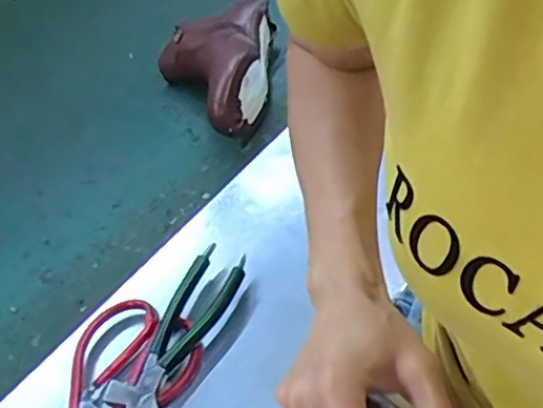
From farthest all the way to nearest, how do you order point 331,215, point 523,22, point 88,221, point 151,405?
1. point 88,221
2. point 151,405
3. point 331,215
4. point 523,22

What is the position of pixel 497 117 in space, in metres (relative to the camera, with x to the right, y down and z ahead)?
(0.076, -0.029, 0.202)

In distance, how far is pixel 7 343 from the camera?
612mm

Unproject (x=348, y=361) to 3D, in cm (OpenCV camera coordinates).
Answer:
(3.9, 8.0, 30.9)

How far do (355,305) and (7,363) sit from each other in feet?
1.299

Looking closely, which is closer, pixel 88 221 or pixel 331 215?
pixel 331 215

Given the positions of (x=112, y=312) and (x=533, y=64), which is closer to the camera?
(x=533, y=64)

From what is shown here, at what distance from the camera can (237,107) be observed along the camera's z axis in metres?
0.711

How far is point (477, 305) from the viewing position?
0.220m

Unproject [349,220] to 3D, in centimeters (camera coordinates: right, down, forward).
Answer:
(4.9, 1.0, 38.1)

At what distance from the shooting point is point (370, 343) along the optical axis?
316mm

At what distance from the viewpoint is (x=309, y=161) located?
1.367 ft

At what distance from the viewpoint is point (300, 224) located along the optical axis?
64.4 cm

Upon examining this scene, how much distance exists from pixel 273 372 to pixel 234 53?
41.9 centimetres

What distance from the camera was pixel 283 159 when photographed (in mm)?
688

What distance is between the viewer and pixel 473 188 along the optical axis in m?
0.211

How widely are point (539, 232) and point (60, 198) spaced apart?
25.04 inches

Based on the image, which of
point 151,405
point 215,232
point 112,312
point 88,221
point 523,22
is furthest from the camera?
point 88,221

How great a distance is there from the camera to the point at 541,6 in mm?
188

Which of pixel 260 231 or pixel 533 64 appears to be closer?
pixel 533 64

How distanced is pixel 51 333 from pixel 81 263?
91mm

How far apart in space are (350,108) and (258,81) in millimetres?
390
